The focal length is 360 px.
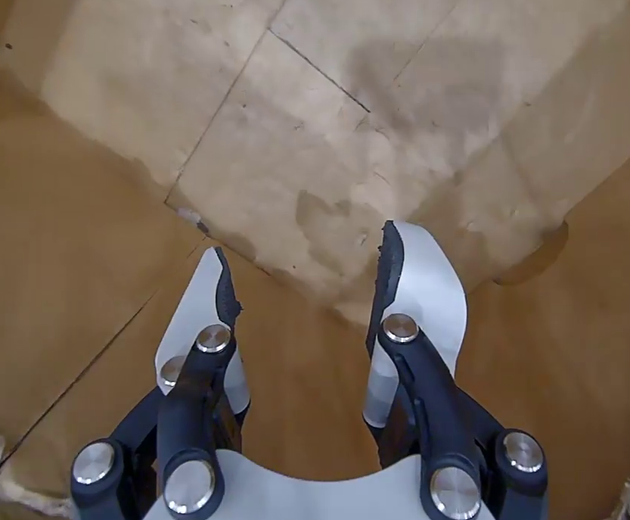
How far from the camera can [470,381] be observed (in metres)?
0.176

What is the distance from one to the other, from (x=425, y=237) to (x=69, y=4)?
0.196 metres

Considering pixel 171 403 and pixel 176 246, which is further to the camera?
pixel 176 246

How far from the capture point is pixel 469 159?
0.176m

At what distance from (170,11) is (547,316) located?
223 millimetres

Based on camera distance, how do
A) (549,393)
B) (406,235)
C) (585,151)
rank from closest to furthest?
(406,235) → (549,393) → (585,151)

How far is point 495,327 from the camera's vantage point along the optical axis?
0.184 m

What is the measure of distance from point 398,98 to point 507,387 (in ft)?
0.469

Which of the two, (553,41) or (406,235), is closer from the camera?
(406,235)

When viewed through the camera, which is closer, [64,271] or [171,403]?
[171,403]

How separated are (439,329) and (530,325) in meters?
0.103

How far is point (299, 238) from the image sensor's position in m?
0.211

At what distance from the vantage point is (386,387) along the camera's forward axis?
0.081 m

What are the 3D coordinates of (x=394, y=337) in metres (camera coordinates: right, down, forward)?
(0.017, 0.018, 0.083)

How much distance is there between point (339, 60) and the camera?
0.532 feet

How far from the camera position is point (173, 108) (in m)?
0.183

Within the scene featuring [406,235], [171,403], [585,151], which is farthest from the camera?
[585,151]

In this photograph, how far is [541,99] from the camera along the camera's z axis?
0.157 metres

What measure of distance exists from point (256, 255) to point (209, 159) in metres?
0.060

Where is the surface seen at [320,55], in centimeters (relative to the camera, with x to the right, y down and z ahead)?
(0.1, -9.4, 16.2)

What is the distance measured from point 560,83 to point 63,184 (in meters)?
0.241

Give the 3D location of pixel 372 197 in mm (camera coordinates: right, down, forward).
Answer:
(29, -33, 193)

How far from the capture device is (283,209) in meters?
0.203
